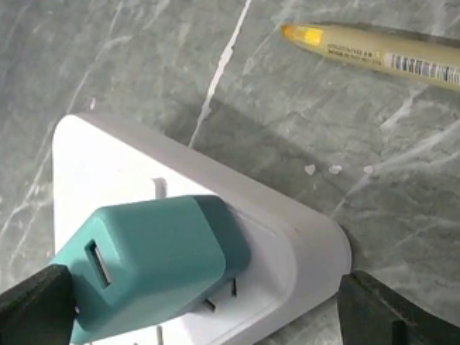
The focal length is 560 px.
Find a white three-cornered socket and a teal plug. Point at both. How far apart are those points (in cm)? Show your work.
White three-cornered socket: pixel (294, 249), depth ≈ 15.4 cm
Teal plug: pixel (153, 260), depth ≈ 13.7 cm
Offset in the image plane ≈ 3.7 cm
Depth offset = 15.4 − 13.7 = 1.7 cm
Straight-line distance = √(offset in the image plane² + depth offset²) = √(3.7² + 1.7²) = 4.1 cm
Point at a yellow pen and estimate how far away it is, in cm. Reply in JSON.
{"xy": [432, 65], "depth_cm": 15.3}
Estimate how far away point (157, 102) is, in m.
0.27
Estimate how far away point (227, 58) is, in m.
0.24
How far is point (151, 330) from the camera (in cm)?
20.0
